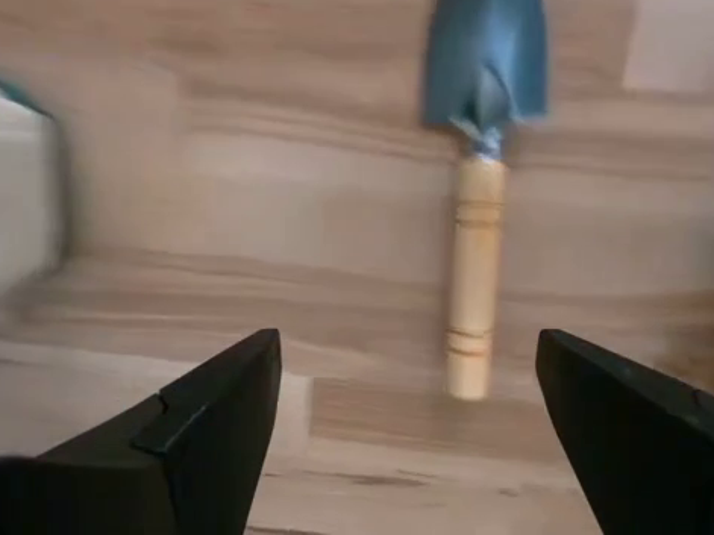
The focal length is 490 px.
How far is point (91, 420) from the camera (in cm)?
23.7
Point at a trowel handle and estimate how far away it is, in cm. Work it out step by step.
Location: (478, 223)
Edge pixels: (465, 399), (483, 157)
Span in the image = sqrt((483 - 465)^2 + (399 - 157)^2) = 243 px
True span: about 9.9 cm
Distance = focal length * true span / span in the image = 490 * 9.9 / 243 = 20.0 cm
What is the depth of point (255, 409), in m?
0.09
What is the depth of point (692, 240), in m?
0.19
